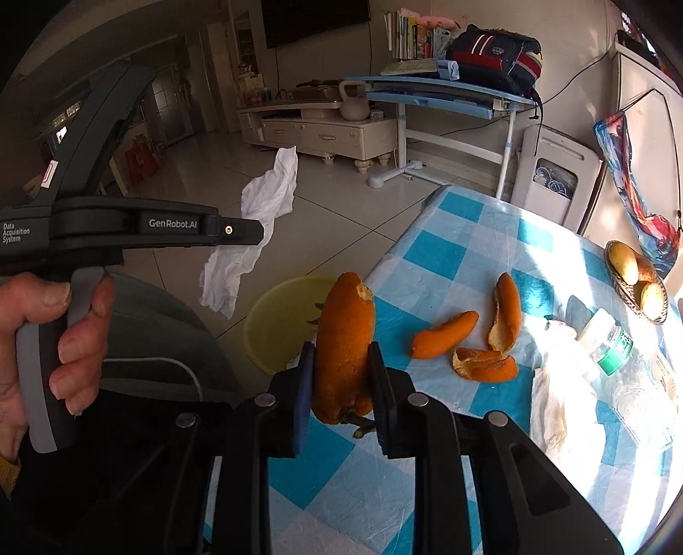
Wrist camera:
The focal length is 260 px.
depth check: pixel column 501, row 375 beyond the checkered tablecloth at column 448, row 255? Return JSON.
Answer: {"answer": false}
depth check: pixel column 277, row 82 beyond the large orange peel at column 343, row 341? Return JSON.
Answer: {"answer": true}
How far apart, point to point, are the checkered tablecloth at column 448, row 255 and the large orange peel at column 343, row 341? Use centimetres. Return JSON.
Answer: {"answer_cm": 19.0}
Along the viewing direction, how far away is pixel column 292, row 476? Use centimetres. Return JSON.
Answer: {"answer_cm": 13.0}
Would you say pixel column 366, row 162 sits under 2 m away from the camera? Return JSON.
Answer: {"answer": true}
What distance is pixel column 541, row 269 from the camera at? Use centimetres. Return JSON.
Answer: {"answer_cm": 22.8}
